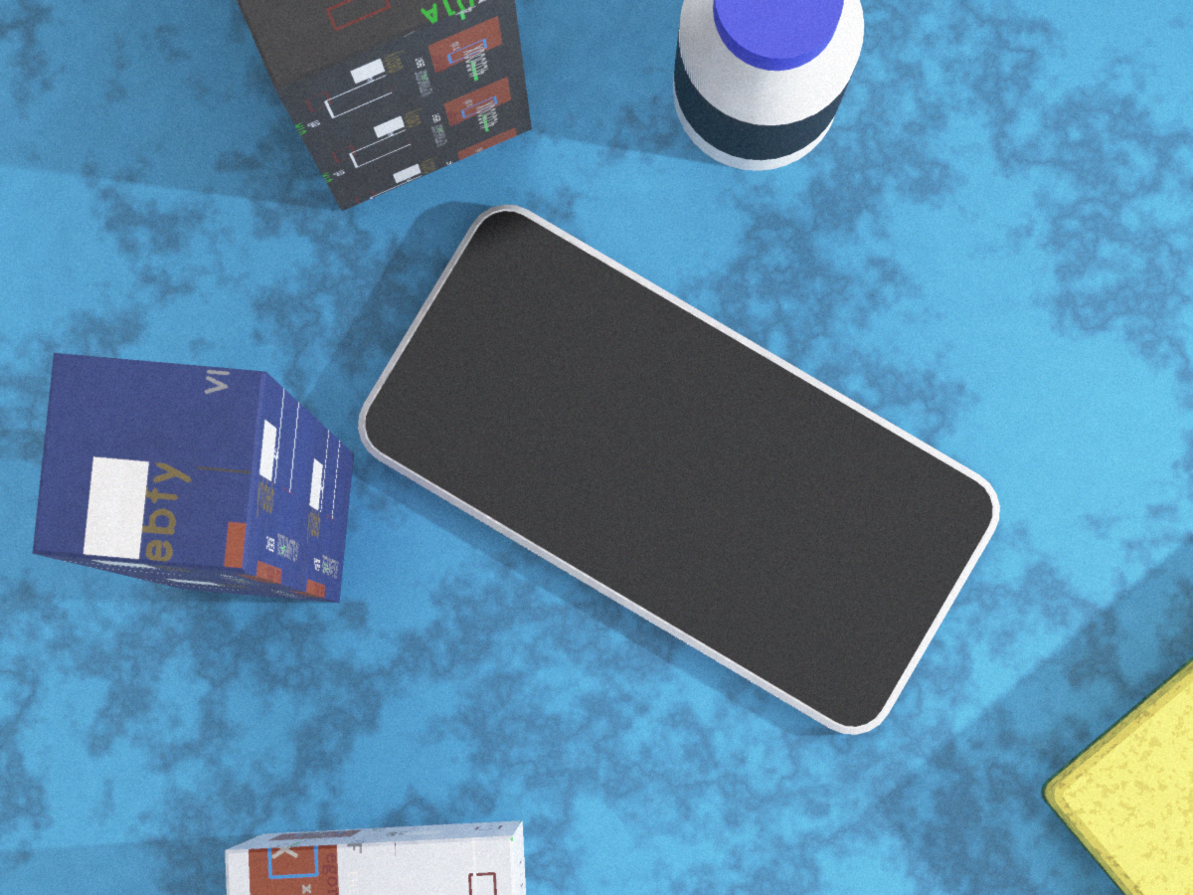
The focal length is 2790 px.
How do the box at (191,479) and the phone at (679,468) compare, which is closer to the camera? Use a full sentence.
Of the box at (191,479) and the phone at (679,468), the shallower in depth is the box.
Guess how far point (661,374) is from the lens. Use a full sentence.
Along the camera's viewing axis, point (661,374) is 0.731m out.
What distance is point (598,458) from the camera at? Use a full sentence.
The estimated depth of point (598,458) from the camera is 0.729m.
What is the depth value of point (965,677)? Use a full sentence.
From the lens, point (965,677) is about 0.732m away.
